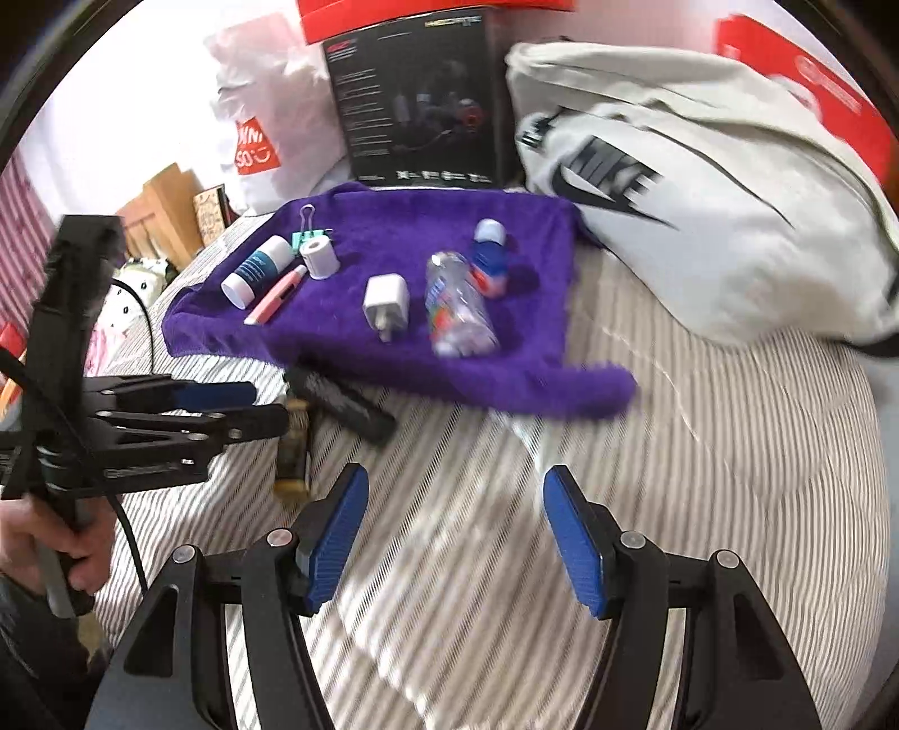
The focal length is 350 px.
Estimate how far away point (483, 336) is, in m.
0.20
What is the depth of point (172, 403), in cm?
15.9
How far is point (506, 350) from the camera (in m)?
0.21
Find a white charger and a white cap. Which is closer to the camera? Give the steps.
White charger: at (385, 305), depth ≈ 21.9 cm
White cap: at (316, 252), depth ≈ 27.0 cm
Comparison: 21.9 < 27.0
Answer: white charger
